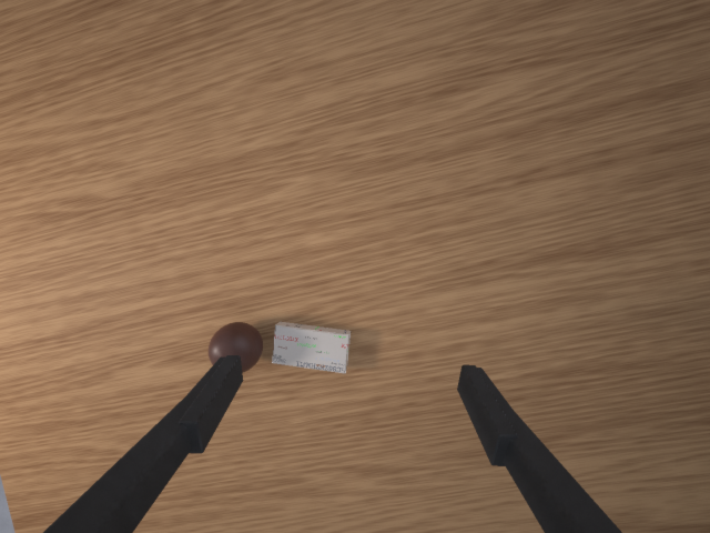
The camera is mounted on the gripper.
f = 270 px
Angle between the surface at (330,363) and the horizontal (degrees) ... 0°
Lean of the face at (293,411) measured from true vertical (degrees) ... 90°
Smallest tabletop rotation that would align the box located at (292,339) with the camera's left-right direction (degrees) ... 6°
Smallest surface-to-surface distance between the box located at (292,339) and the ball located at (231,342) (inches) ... 0.3 inches
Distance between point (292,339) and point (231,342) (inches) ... 1.7 inches
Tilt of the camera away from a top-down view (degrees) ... 6°
